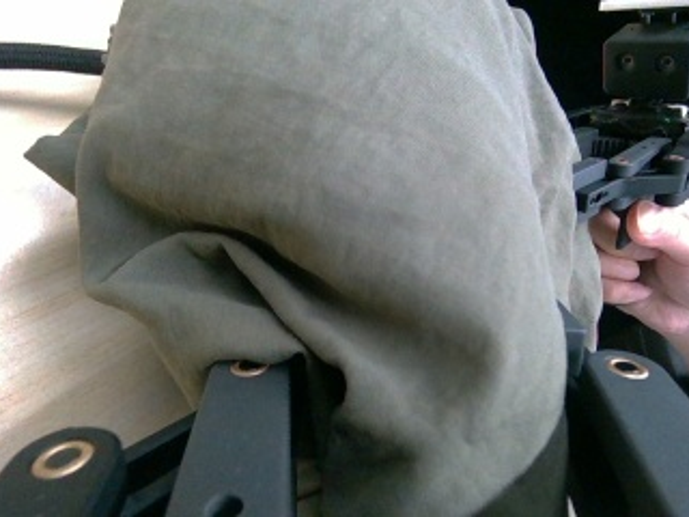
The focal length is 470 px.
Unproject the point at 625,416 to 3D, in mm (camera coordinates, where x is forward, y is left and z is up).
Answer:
(57, -36, -20)

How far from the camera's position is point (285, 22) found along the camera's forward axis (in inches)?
3.02

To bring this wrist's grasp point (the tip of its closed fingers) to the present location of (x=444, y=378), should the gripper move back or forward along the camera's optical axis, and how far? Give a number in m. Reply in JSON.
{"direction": "back", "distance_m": 0.047}

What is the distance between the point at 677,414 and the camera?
0.057 metres

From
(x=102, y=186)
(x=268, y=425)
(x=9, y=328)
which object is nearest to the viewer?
(x=268, y=425)

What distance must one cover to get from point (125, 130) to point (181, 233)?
0.065 feet

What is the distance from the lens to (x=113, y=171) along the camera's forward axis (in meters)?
0.083

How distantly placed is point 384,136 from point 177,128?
34 mm

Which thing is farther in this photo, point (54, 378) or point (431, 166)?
point (54, 378)

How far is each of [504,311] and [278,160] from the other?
0.040 m

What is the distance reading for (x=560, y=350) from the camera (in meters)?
0.068

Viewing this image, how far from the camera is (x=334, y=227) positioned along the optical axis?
0.067 meters

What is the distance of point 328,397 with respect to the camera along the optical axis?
0.075m

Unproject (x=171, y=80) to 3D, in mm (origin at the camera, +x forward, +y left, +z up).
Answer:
(80, 29, 30)

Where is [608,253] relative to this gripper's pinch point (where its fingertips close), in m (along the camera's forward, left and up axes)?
(0.127, -0.125, 0.010)

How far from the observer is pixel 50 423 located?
104mm

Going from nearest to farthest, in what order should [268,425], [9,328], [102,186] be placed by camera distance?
1. [268,425]
2. [102,186]
3. [9,328]

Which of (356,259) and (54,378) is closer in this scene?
(356,259)

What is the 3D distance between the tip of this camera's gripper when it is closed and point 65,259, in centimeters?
8.8

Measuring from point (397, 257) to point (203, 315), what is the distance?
0.033 metres

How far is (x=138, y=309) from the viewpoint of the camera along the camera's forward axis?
7.8cm

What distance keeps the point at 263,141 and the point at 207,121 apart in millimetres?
11

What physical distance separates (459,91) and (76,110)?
12.9cm

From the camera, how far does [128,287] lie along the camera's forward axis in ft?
0.260

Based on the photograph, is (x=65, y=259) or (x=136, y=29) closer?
(x=136, y=29)

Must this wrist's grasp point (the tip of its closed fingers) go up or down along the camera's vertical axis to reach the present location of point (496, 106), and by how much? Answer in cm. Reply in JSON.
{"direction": "up", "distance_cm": 3.3}

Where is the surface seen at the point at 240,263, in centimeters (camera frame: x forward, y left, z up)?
(7.5, 1.6, -0.1)
